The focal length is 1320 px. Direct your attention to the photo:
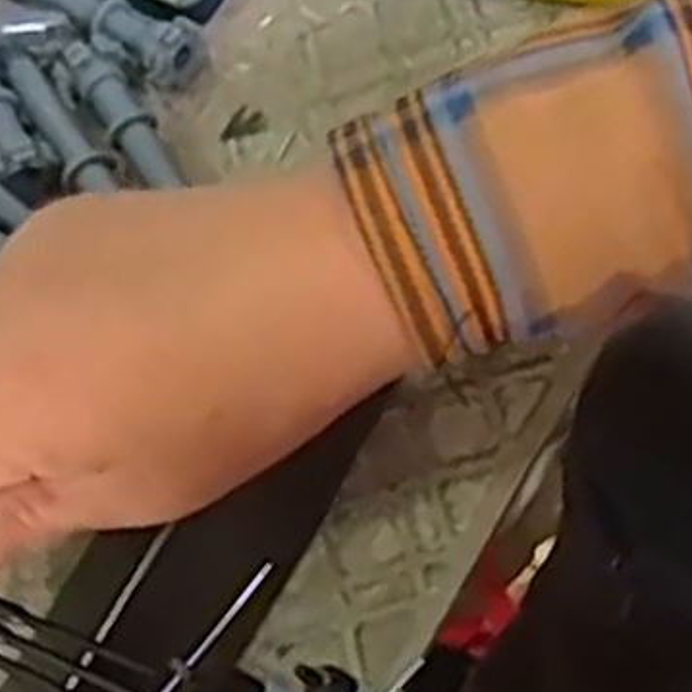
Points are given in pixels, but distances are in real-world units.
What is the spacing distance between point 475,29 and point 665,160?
5.69 inches

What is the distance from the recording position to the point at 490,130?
26.7cm

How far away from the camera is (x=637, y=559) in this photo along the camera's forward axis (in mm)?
604

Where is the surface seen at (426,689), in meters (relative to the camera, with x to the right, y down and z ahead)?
(0.053, 0.224, 0.880)

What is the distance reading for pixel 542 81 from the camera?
10.65 inches

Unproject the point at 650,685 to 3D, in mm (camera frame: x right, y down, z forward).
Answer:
(172, 191, 752)

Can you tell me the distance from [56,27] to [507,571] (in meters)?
0.709

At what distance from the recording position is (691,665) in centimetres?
74.0

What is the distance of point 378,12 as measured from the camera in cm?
39.8

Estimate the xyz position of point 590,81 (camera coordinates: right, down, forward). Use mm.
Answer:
(50, -54, 265)

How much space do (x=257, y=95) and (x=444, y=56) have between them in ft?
0.187

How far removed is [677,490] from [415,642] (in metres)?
0.276

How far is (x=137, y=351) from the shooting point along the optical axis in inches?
10.67

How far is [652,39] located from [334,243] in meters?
0.078

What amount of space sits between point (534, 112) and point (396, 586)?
0.425 ft

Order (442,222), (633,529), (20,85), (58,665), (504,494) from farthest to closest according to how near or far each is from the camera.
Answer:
(633,529) → (20,85) → (504,494) → (58,665) → (442,222)

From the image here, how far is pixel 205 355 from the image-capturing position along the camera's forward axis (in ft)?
0.896

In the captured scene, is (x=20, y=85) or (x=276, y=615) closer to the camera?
(x=276, y=615)

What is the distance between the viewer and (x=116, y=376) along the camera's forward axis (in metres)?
0.270

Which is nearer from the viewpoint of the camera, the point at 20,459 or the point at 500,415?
the point at 20,459

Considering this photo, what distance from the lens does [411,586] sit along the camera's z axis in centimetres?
33.3

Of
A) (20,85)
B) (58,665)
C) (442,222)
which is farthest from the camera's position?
(20,85)
